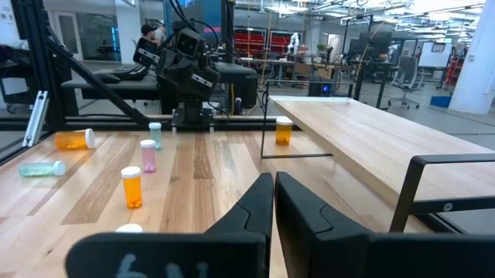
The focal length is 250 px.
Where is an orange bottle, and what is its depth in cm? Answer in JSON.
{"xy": [71, 140], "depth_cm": 55.6}
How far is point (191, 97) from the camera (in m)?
0.712
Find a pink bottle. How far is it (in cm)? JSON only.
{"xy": [148, 144], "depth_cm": 47.1}
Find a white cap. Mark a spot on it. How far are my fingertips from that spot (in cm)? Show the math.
Where the fingertips would meet: pixel (275, 183), depth ~ 10.9 cm
White cap: pixel (131, 172), depth ~ 36.6 cm
Forward = object depth - fingertip depth = 36.6 - 10.9 = 25.7 cm
Right of the fingertips ~ -18.5 cm
Down from the fingertips ~ 2.9 cm
Total distance = sqrt(forward**2 + right**2 + down**2) = sqrt(25.7**2 + (-18.5)**2 + 2.9**2) = 31.8 cm
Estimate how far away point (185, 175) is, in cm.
49.1
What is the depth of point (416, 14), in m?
3.910
